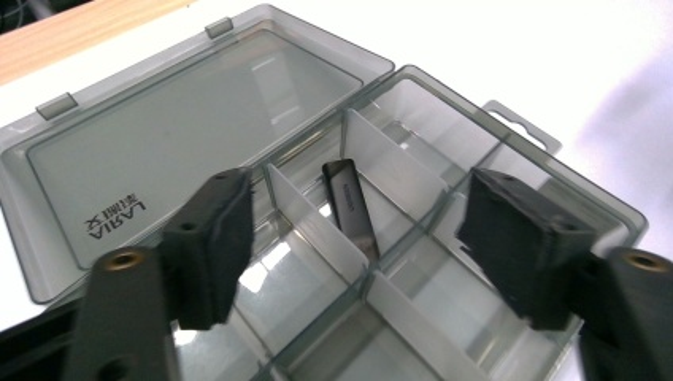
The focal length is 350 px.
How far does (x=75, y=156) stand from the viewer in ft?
0.656

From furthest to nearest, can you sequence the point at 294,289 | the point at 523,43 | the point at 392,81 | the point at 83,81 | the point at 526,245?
the point at 523,43 > the point at 83,81 > the point at 392,81 > the point at 294,289 > the point at 526,245

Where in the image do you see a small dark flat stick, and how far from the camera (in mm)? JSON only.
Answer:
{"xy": [351, 207], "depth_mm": 176}

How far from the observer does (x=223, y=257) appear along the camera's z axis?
79mm

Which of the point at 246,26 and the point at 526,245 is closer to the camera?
the point at 526,245

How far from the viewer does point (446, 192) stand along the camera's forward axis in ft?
0.477

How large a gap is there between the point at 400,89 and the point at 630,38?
0.217 m

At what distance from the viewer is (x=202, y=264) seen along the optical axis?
0.236ft

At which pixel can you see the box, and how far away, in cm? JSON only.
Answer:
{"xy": [508, 159], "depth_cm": 17.1}

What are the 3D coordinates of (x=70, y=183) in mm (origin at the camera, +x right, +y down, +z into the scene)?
(-149, -4, 191)

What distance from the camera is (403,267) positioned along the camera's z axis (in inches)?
6.67

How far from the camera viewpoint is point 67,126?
211mm

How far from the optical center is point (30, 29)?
290mm

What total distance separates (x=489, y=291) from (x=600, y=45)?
0.230 meters

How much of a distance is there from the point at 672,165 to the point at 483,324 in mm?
163

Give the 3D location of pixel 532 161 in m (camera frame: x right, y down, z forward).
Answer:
(0.093, -0.014, 0.163)

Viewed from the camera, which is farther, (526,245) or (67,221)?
(67,221)

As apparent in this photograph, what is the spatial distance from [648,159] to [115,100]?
13.26 inches

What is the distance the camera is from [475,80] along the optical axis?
0.789ft
